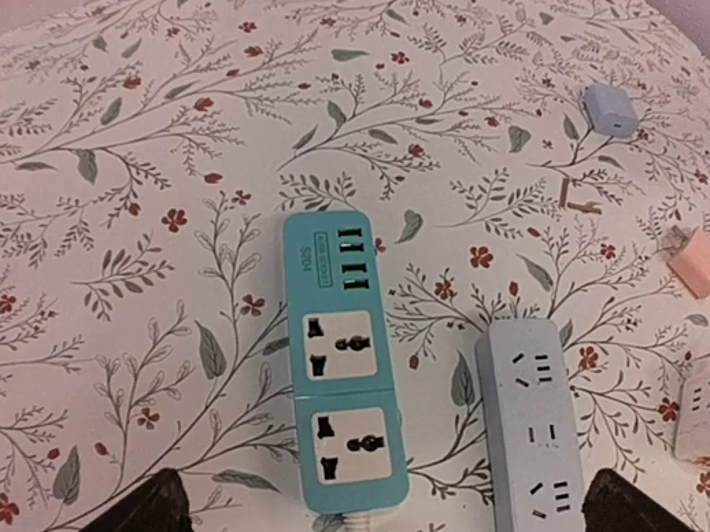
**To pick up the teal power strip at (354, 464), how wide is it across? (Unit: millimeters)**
Best guess: 48 mm.

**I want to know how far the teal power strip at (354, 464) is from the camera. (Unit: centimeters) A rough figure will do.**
Somewhere near 20 cm.

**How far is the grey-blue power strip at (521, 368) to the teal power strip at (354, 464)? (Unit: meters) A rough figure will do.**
That's roughly 0.10 m.

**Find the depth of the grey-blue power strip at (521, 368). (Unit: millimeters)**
That's 237 mm.

